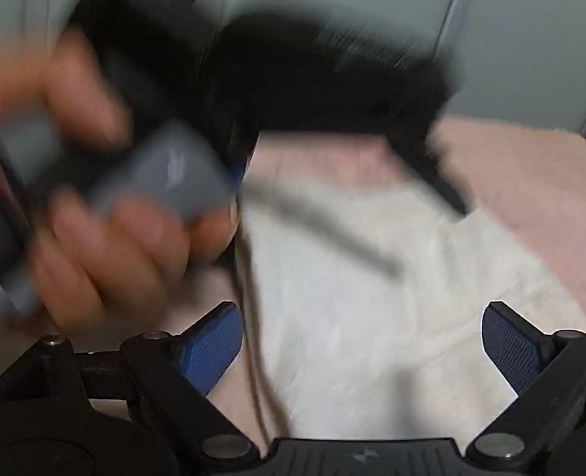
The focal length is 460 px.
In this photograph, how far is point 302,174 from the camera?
355 millimetres

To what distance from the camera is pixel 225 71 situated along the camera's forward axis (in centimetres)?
15.0

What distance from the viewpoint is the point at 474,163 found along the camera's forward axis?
1.521 ft

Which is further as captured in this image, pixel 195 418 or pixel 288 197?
pixel 288 197

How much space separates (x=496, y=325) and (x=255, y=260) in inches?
6.36

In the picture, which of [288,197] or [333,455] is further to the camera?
[288,197]

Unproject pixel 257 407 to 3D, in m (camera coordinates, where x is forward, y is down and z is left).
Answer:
(0.202, 0.076, 0.018)

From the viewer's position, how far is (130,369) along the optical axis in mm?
85

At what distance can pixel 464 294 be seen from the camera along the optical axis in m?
0.285

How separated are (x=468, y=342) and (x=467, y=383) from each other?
0.100 ft

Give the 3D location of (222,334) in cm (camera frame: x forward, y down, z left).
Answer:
(11.9, 2.5, 1.9)

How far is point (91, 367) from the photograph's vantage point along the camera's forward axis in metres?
0.088

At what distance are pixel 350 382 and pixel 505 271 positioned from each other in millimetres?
156

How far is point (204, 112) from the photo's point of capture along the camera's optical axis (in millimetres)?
157

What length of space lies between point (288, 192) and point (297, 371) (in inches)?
5.79

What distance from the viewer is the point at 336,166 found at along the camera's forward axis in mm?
380

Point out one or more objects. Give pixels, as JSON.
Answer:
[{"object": "thin cable", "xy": [251, 344]}, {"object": "pants", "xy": [370, 313]}]

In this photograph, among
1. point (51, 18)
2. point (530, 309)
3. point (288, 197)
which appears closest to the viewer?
point (530, 309)
